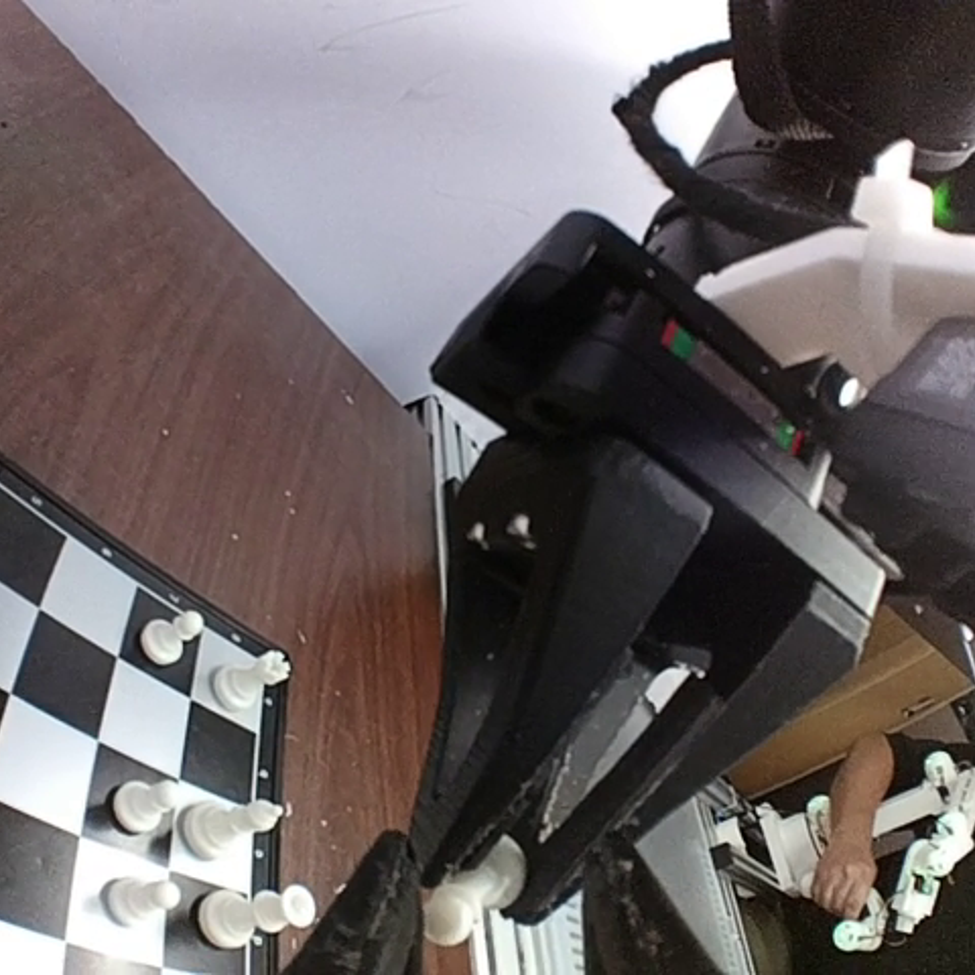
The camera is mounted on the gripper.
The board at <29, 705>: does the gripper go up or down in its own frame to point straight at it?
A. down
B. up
A

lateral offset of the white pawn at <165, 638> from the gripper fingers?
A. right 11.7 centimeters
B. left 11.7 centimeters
B

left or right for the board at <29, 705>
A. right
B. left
B

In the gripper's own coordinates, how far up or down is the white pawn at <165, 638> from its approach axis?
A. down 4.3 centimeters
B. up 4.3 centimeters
A

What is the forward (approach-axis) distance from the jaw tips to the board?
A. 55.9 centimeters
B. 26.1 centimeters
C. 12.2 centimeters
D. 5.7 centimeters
D

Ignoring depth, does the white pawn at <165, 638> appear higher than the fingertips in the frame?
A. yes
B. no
A

